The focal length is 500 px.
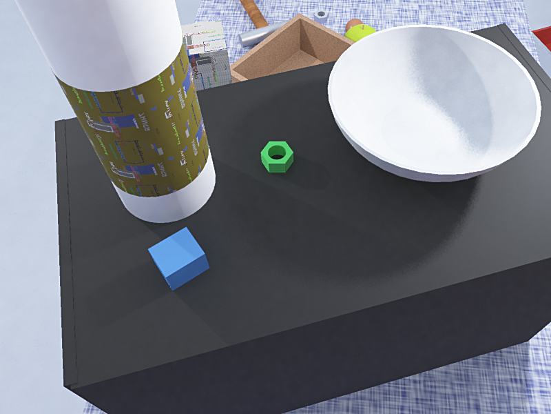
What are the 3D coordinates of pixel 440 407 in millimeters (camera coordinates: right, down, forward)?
(206, 249, 627)

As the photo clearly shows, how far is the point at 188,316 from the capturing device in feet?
1.281

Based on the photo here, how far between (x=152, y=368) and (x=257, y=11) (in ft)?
2.753

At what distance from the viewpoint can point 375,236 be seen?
16.62 inches

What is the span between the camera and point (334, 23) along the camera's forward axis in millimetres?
1038

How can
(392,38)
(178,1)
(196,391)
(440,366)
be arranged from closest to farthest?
(196,391), (392,38), (440,366), (178,1)

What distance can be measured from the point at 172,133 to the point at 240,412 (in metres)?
0.350

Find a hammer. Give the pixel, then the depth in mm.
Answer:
[258,24], 1010 mm

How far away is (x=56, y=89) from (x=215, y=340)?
5.960ft

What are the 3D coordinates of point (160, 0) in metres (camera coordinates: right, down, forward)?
(-0.066, -0.118, 0.288)

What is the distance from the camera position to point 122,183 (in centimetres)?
39.6

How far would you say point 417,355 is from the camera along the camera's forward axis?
0.566 metres

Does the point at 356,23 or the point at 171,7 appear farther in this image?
the point at 356,23

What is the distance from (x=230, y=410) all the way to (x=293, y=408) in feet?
0.360

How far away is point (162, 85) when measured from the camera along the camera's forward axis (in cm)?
32.3

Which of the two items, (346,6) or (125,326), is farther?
(346,6)

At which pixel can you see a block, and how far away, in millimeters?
[179, 258], 390 millimeters

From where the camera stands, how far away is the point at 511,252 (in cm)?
40.9

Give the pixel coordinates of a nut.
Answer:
[321,16]

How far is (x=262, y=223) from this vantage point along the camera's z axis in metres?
0.434

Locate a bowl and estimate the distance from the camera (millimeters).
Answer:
(433, 102), 496 millimeters
